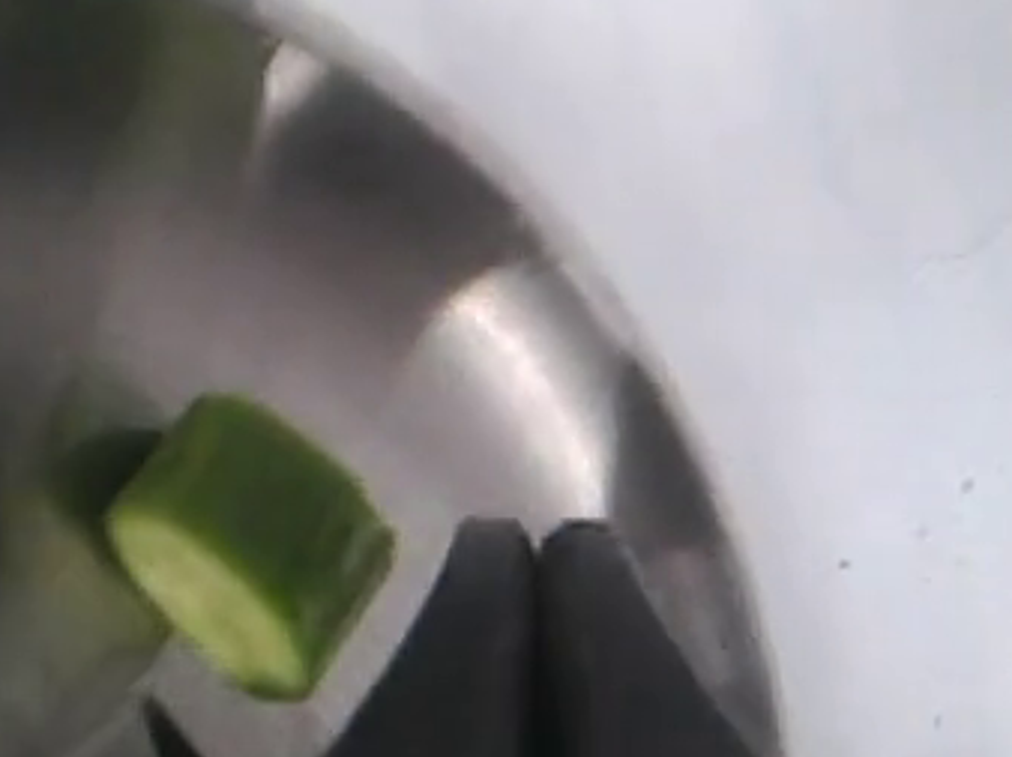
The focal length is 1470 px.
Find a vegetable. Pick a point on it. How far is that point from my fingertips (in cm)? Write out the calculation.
Where the fingertips would meet: pixel (540, 628), depth ≈ 12.0 cm
Vegetable: pixel (241, 528), depth ≈ 13.9 cm
Forward = object depth − fingertip depth = 13.9 − 12.0 = 1.9 cm
Right of the fingertips ≈ -2.8 cm
Down from the fingertips ≈ -0.4 cm
Total distance = √(forward² + right² + down²) = √(1.9² + (-2.8)² + (-0.4)²) = 3.4 cm
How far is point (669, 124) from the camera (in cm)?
20.8
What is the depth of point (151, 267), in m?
0.15
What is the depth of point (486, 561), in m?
0.11
